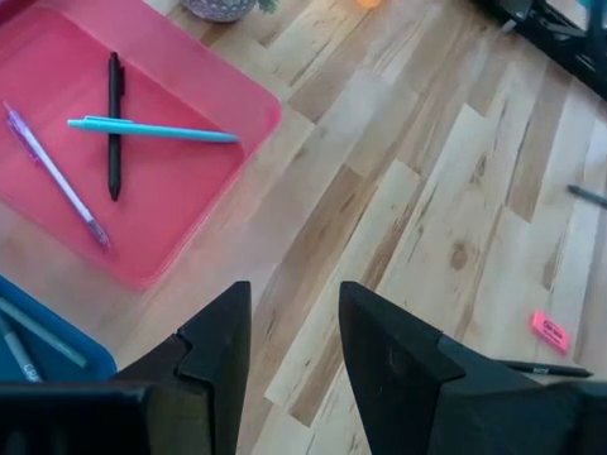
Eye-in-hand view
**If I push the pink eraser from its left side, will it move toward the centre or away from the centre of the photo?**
Away from the centre

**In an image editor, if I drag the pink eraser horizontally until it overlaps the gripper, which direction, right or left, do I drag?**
Left

